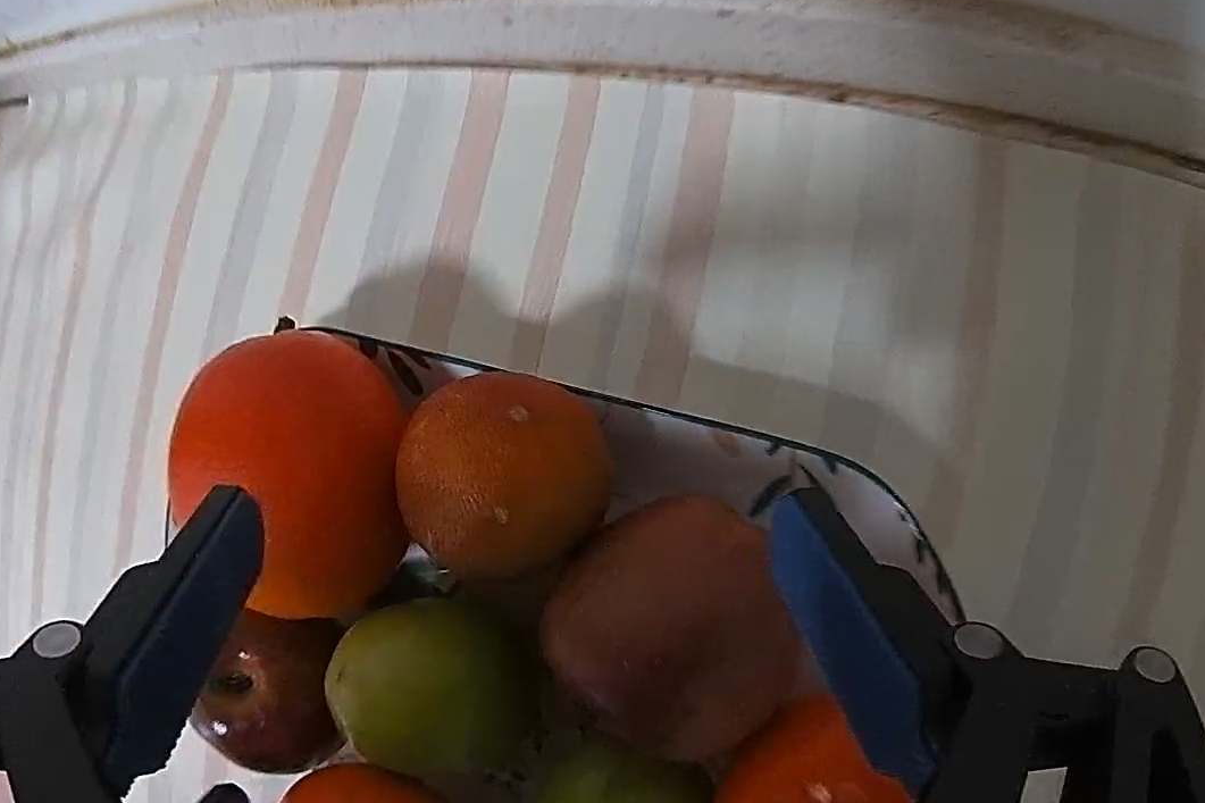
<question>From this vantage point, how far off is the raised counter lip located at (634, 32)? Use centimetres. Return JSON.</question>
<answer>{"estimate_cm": 20.6}</answer>
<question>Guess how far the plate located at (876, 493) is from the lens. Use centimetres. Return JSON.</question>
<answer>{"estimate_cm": 15.8}</answer>
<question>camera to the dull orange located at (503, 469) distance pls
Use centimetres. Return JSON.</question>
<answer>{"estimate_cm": 15.6}</answer>
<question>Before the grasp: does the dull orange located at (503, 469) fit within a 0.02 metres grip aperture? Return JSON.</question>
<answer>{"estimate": false}</answer>
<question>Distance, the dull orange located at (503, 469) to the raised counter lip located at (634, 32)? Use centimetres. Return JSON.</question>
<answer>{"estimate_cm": 13.7}</answer>
